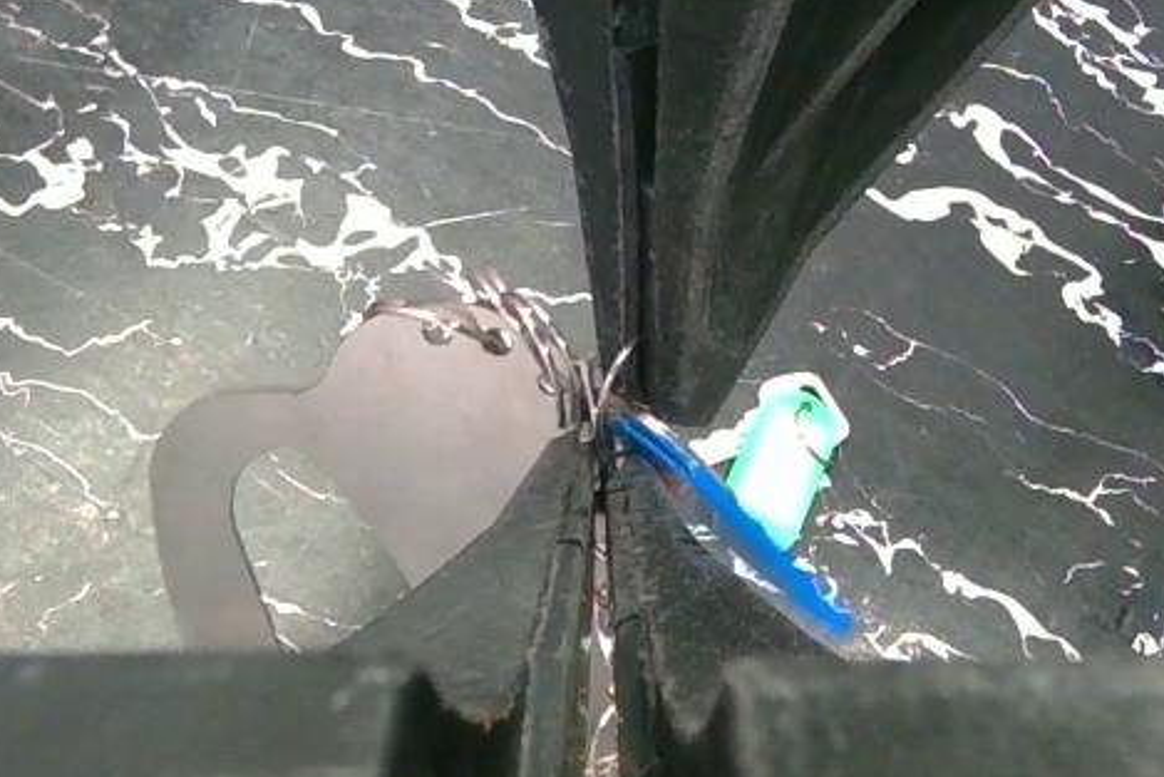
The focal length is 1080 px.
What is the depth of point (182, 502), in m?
0.247
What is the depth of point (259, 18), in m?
0.334
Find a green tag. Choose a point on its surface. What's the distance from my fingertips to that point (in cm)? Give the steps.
Where the fingertips would meet: at (598, 466), depth ≈ 14.9 cm
Green tag: at (800, 425), depth ≈ 28.3 cm
Ahead = object depth - fingertip depth = 28.3 - 14.9 = 13.4 cm
Right of the fingertips ≈ 5.1 cm
Down from the fingertips ≈ 0.5 cm
Straight-line distance = sqrt(ahead^2 + right^2 + down^2) = sqrt(13.4^2 + 5.1^2 + 0.5^2) = 14.3 cm
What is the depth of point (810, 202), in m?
0.139
